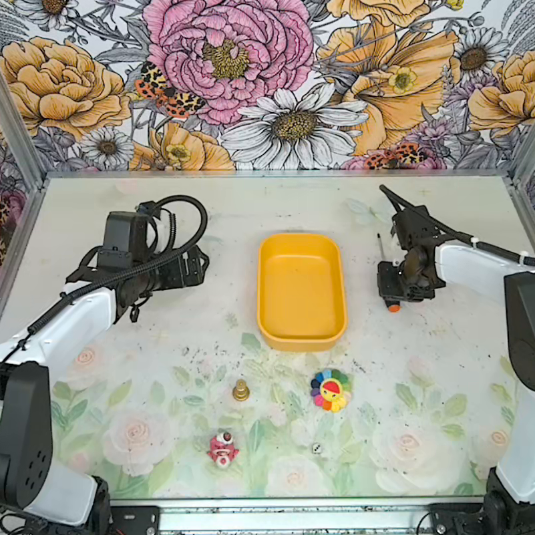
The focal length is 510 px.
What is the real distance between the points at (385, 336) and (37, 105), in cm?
88.6
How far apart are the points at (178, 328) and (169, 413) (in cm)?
16.2
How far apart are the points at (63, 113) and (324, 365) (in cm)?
78.4
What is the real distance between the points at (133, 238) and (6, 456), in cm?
33.9
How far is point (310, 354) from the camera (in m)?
0.94
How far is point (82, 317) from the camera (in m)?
0.58
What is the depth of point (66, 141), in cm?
120.7
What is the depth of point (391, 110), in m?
1.14
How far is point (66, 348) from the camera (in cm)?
53.9
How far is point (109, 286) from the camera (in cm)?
63.6
